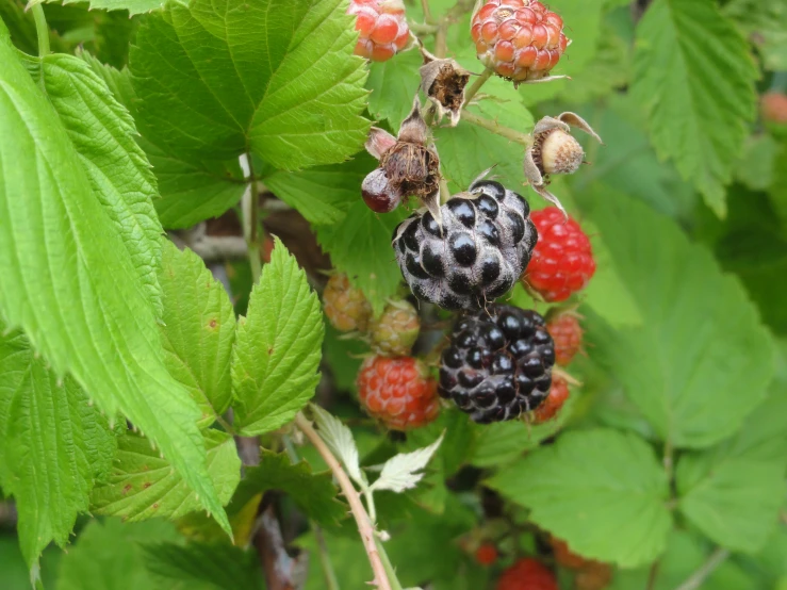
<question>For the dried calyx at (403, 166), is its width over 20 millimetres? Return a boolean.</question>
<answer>false</answer>
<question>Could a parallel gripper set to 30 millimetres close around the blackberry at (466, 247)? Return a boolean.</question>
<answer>true</answer>
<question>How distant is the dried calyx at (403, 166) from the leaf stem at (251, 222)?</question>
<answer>approximately 32 millimetres</answer>
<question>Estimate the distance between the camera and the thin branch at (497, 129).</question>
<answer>approximately 126 millimetres</answer>
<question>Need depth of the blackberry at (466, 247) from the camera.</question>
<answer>approximately 116 millimetres</answer>
